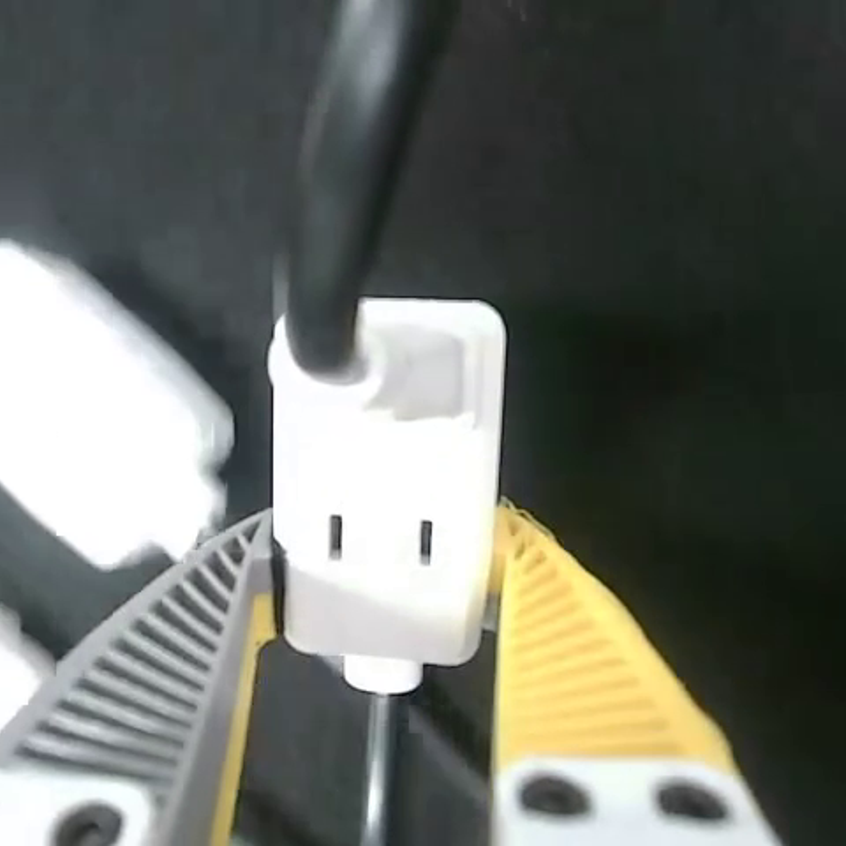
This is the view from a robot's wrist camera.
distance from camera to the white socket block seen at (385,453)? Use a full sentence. Relative to the camera, the white socket block seen at (385,453) sits at a depth of 10.6 cm.
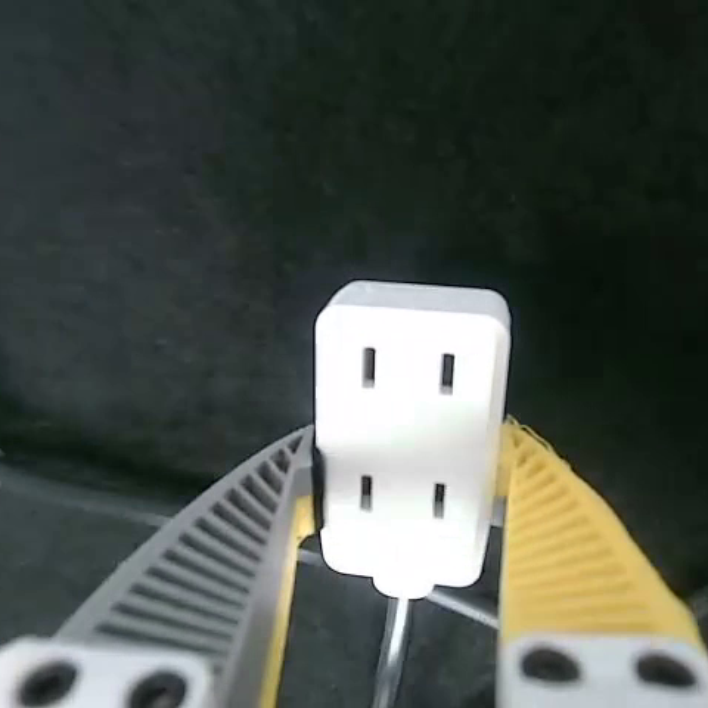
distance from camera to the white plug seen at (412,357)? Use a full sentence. Relative to the camera, the white plug seen at (412,357) sits at a depth of 10.6 cm.
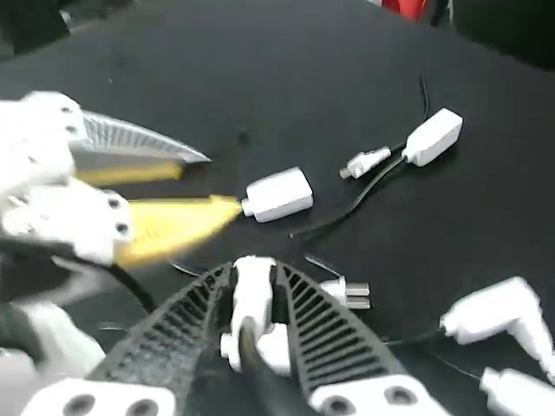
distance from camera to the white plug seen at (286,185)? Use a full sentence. Relative to the camera, the white plug seen at (286,185) sits at a depth of 32.4 cm.
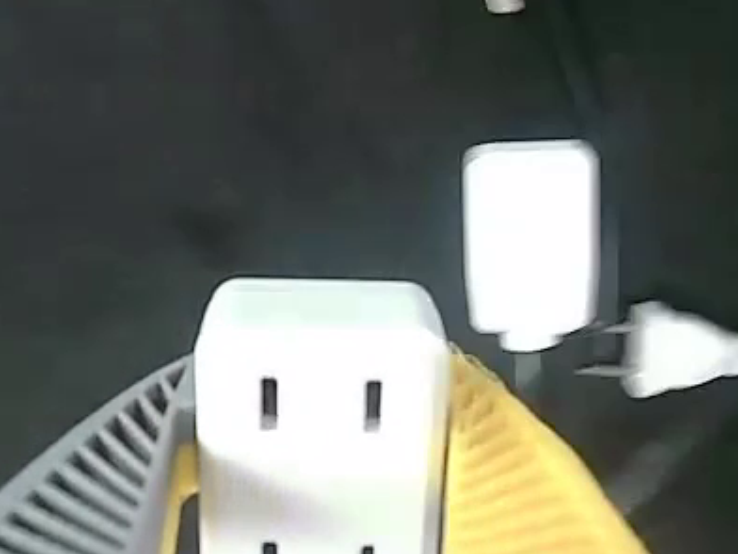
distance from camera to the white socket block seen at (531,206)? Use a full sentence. Relative to the camera, the white socket block seen at (531,206) sits at a depth of 22.2 cm.
